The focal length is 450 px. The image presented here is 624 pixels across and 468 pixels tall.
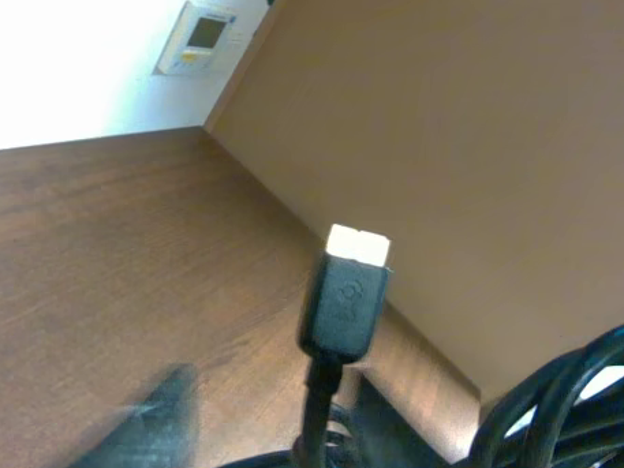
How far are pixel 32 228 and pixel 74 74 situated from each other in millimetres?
225

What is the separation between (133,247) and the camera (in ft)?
1.962

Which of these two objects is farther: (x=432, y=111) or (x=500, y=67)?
(x=432, y=111)

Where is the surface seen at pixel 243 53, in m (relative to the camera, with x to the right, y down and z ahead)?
(-0.140, -0.368, 0.894)

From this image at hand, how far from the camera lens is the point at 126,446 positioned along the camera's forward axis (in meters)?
0.059

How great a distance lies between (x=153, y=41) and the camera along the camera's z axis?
0.660 metres

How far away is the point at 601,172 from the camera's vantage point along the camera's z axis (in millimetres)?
712

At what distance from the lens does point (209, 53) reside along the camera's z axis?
2.539 ft

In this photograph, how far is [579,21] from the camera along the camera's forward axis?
0.675 metres

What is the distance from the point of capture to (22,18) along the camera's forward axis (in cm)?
46.6

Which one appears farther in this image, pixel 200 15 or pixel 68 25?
pixel 200 15

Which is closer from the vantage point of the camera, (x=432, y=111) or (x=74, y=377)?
(x=74, y=377)

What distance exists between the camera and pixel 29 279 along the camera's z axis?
0.469 m

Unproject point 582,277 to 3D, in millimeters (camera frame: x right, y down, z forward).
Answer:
(444, 72, 764)

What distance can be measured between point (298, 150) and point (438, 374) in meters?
0.512

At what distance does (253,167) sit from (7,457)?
715mm

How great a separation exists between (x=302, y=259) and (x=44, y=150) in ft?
1.531

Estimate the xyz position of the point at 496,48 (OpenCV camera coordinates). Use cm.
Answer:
(29.2, -29.6, 72.7)

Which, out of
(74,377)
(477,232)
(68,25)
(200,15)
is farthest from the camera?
(477,232)

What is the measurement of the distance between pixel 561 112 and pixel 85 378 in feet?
2.476

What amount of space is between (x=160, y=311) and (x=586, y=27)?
2.378ft

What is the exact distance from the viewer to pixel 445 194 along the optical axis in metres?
0.819

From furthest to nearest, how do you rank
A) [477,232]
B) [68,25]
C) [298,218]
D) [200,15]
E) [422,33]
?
[298,218], [477,232], [422,33], [200,15], [68,25]
